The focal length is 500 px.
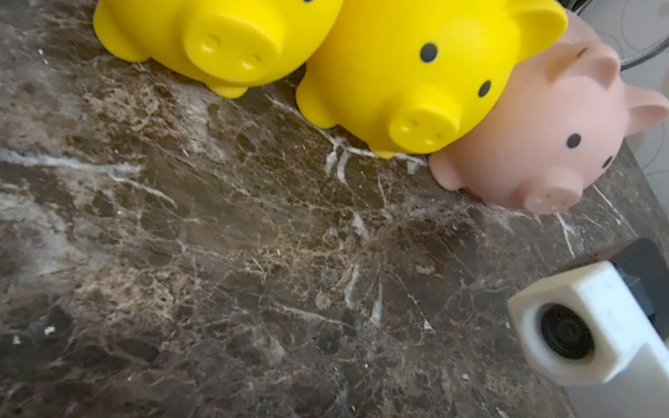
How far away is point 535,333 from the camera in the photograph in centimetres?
17.6

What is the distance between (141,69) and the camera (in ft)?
0.712

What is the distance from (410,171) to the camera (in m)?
0.315

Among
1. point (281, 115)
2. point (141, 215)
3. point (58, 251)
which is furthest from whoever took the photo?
point (281, 115)

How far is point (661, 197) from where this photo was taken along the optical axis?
2.289 ft

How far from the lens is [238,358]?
0.180 meters

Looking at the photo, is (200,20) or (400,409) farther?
(400,409)

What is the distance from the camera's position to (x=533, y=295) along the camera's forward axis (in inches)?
6.84

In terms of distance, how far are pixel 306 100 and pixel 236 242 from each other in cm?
9.4

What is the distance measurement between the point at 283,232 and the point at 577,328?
121 millimetres

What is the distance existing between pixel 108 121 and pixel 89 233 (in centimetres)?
4.9

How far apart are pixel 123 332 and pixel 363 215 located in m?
0.141

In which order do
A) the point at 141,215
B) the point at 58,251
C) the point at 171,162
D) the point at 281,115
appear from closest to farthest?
the point at 58,251 → the point at 141,215 → the point at 171,162 → the point at 281,115

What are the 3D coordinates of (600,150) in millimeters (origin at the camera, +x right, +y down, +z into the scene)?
(144, -28, 289)

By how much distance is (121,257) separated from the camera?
170mm

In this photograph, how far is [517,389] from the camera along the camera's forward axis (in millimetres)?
280

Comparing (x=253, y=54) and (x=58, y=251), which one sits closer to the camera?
(x=58, y=251)

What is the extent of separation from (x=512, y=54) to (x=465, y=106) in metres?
0.032

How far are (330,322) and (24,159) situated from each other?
13.1 cm

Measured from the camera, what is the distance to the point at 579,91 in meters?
0.271

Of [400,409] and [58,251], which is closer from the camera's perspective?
[58,251]

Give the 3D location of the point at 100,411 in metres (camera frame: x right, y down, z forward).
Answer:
(-0.071, 0.057, 0.142)

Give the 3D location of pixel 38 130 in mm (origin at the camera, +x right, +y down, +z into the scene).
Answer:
(-105, -26, 173)
